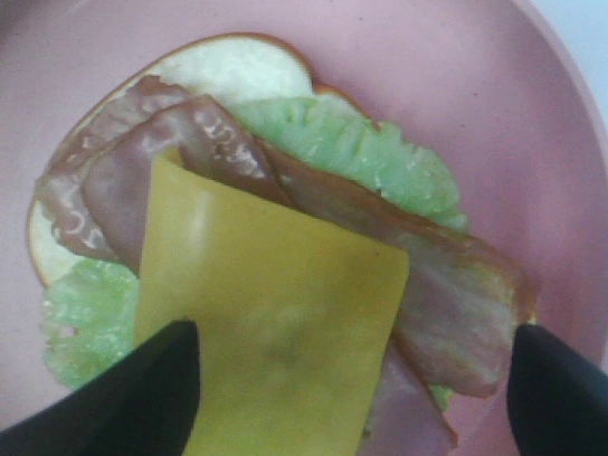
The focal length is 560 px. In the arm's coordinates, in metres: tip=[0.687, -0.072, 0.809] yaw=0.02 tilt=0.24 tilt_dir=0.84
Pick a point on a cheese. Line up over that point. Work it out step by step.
Cheese: pixel (292, 295)
Where the gripper would land: (348, 339)
Error right in the picture ≈ -0.014 m
Error up in the picture ≈ 0.012 m
Picture right, in the arm's axes = (cos(yaw), sin(yaw)) = (cos(0.02), sin(0.02)) = (1.000, 0.020)
Picture up, in the arm's axes = (-sin(yaw), cos(yaw)) = (-0.020, 1.000)
Move = error right × picture right + error up × picture up = -0.014 × (1.000, 0.020) + 0.012 × (-0.020, 1.000) = (-0.014, 0.012) m
New position = tip + move = (0.687, -0.072) + (-0.014, 0.012) = (0.673, -0.060) m
Distance to move = √((-0.014)² + 0.012²) = 0.018 m
Already lined up (within 0.02 m)? 0.018 < 0.02, so yes
